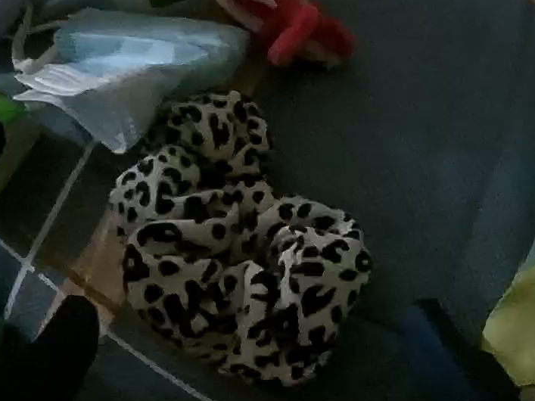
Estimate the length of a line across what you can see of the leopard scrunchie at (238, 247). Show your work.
True span ≈ 7.1 cm
Edges: (133, 164), (345, 322)
Apparent span = sqrt((345 - 133)^2 + (322 - 164)^2) = 264 px
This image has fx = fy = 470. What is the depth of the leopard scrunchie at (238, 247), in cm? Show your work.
Distance = focal length * true span / apparent span = 470 * 7.1 / 264 = 12.6 cm
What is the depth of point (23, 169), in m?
0.171
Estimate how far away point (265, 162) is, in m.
0.159
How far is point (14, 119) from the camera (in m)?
0.161
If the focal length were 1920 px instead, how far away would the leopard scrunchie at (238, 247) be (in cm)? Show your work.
Distance = focal length * true span / apparent span = 1920 * 7.1 / 264 = 51.6 cm
